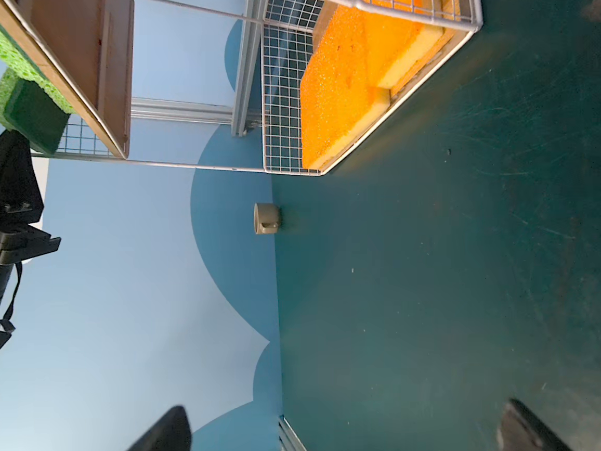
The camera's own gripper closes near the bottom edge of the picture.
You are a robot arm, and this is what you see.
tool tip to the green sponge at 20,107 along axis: 26.2 centimeters.
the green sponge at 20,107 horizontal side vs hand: Left.
